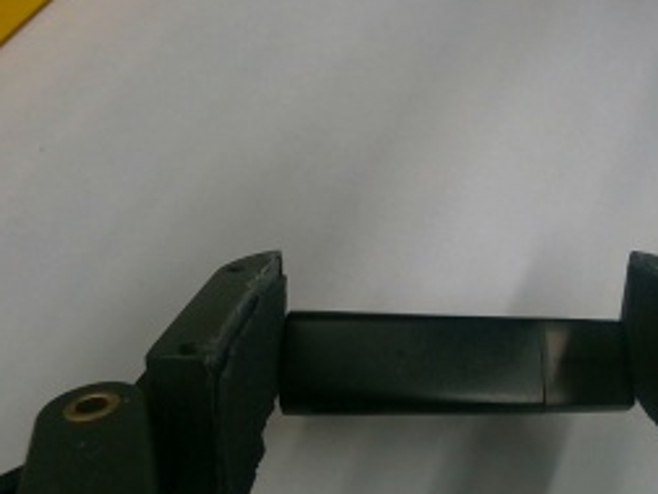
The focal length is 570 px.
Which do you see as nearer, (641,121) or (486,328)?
(486,328)

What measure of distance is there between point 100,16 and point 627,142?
0.161m

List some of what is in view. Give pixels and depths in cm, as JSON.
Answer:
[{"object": "short black bar", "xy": [439, 364], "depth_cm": 8.1}]

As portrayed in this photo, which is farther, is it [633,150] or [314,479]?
[633,150]

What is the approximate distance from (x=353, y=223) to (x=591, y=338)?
0.071 metres

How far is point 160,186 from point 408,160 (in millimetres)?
64

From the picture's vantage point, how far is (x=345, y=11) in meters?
0.177

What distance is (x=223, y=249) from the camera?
14.1cm

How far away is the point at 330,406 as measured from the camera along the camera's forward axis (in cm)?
8.2

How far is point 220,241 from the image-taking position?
0.142 meters

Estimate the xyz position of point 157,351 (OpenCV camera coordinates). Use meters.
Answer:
(-0.019, 0.012, 0.068)

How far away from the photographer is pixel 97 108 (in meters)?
0.166

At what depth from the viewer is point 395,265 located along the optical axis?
134mm

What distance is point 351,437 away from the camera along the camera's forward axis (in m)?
0.117

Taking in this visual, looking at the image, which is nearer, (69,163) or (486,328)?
(486,328)

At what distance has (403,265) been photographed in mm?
134

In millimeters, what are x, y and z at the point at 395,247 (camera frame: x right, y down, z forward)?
(17, 0, 137)

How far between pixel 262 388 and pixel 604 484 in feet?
0.249
